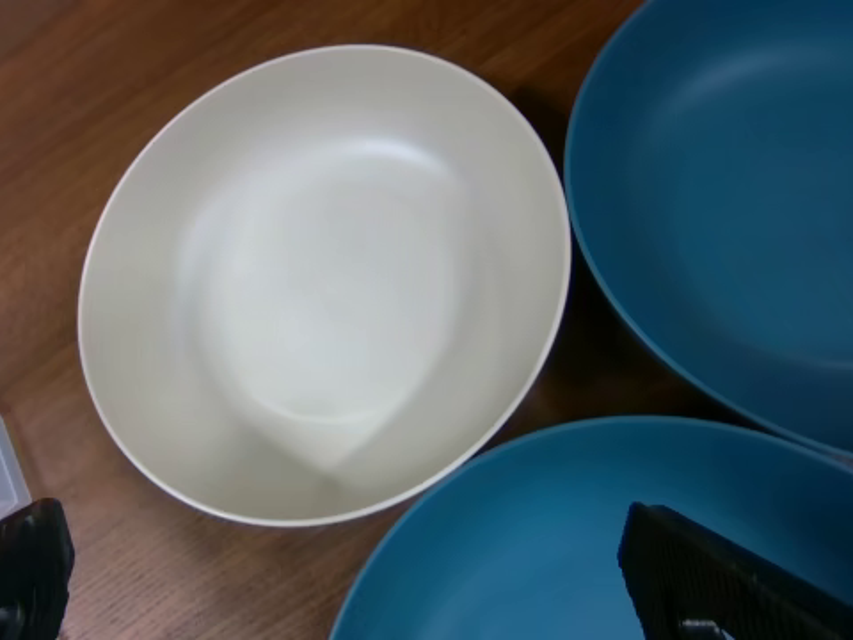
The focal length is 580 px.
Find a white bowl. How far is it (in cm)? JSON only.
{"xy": [327, 260], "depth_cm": 27.7}
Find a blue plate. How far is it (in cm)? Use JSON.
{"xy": [494, 566], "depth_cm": 20.6}
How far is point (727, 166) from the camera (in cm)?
24.2
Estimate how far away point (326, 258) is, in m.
0.277
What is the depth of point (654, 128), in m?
0.247
